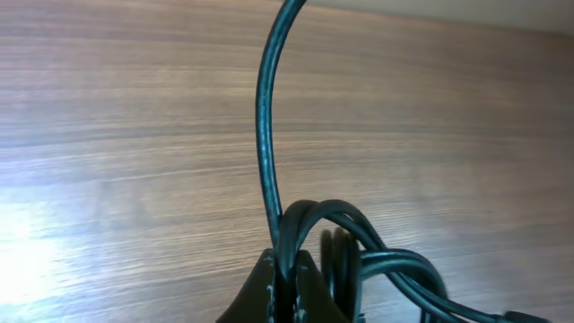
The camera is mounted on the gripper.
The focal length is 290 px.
Prompt: What's the camera depth reading for the surface at (227, 306)? Use a full sentence.
Response: Relative to the camera, the surface at (227, 306) sits at a depth of 27.7 centimeters.

Prompt: What's the camera depth reading for the surface at (181, 126)? Use a full sentence.
Response: Relative to the camera, the surface at (181, 126) sits at a depth of 33.5 centimeters.

Prompt: What's the camera depth reading for the surface at (89, 245)? Use a full sentence.
Response: Relative to the camera, the surface at (89, 245) sits at a depth of 26.8 centimeters.

Prompt: What's the camera depth reading for the surface at (43, 159)? Use a full sentence.
Response: Relative to the camera, the surface at (43, 159) sits at a depth of 28.5 centimeters.

Prompt: What's the camera depth reading for the surface at (368, 110)? Use a full sentence.
Response: Relative to the camera, the surface at (368, 110) sits at a depth of 41.4 centimeters.

Prompt: What's the camera depth reading for the surface at (190, 251)? Use a full sentence.
Response: Relative to the camera, the surface at (190, 251) sits at a depth of 28.8 centimeters.

Prompt: please estimate depth for the surface at (61, 282)
Use a full sentence.
Response: The surface at (61, 282) lies at roughly 25.2 centimeters from the camera.

Prompt: Work out how far the surface at (181, 126) is from the surface at (61, 282). Use a full sentence.
Response: The surface at (61, 282) lies at a distance from the surface at (181, 126) of about 18.4 centimeters.

